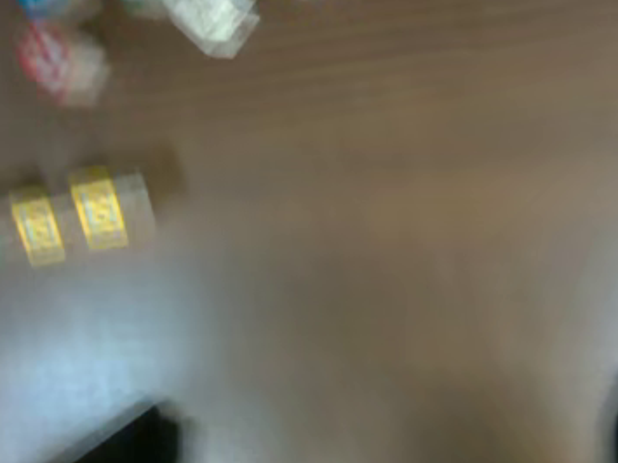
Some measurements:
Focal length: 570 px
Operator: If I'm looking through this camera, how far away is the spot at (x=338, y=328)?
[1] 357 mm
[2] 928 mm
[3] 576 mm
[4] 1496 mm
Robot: 1
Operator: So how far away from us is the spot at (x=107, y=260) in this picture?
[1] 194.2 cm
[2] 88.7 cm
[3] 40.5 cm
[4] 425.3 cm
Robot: 3
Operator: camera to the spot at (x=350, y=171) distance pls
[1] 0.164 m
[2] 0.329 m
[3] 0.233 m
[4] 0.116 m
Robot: 2
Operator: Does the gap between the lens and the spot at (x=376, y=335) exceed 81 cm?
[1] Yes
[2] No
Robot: 2
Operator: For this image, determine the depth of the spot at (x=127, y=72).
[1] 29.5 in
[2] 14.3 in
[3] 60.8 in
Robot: 2
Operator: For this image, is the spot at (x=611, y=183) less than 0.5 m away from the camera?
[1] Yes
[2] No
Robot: 1
